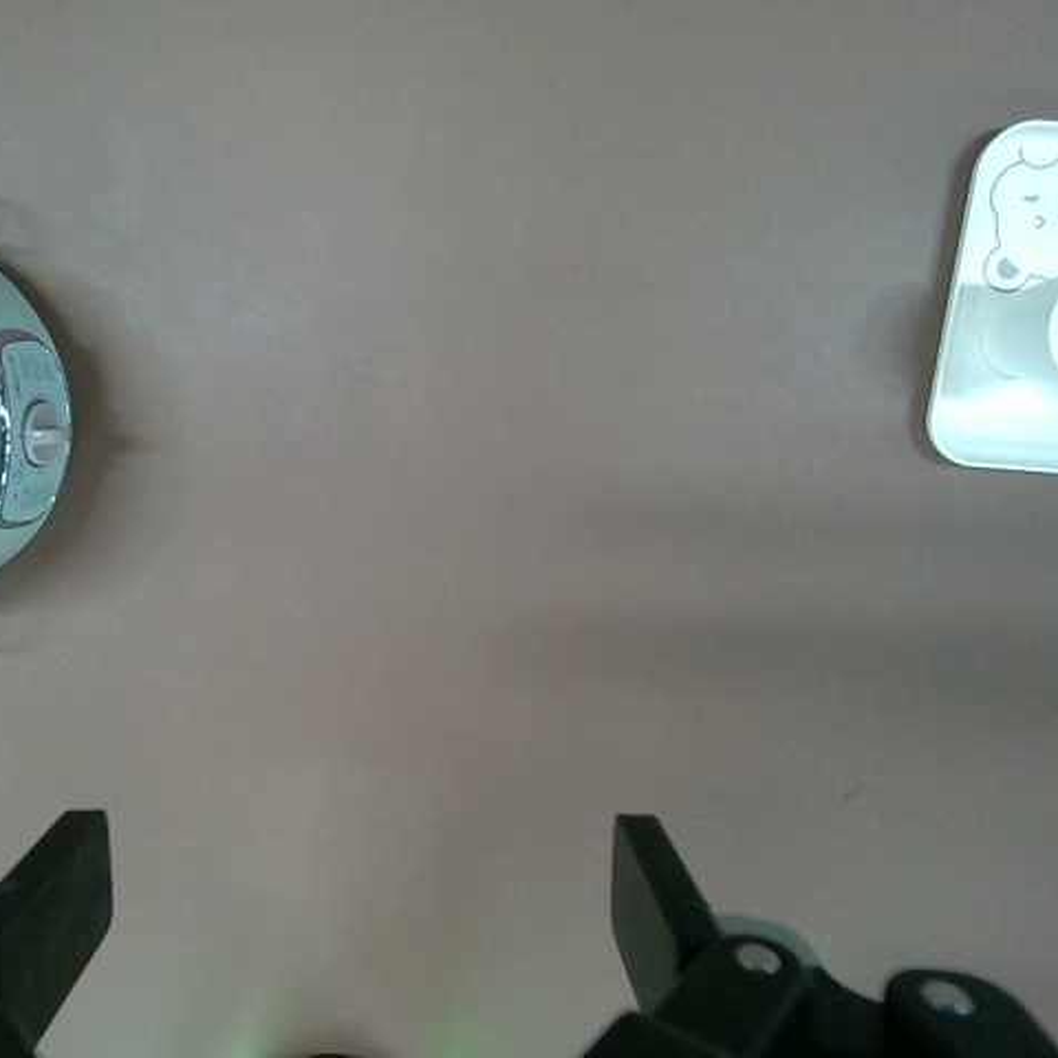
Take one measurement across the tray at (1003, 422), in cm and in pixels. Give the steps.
Physical size ≈ 22.3 cm
Edge pixels: (1019, 124), (1019, 470)
Size in the image = 470 - 124 = 346 px
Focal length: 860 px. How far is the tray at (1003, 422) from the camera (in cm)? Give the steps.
Depth = focal length * physical size / size in the image = 860 * 22.3 / 346 = 55.4 cm
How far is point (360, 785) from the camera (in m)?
0.65
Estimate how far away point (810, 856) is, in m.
0.65
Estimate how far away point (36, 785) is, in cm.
66.1
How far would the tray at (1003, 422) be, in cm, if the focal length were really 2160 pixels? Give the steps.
Depth = focal length * physical size / size in the image = 2160 * 22.3 / 346 = 139.2 cm
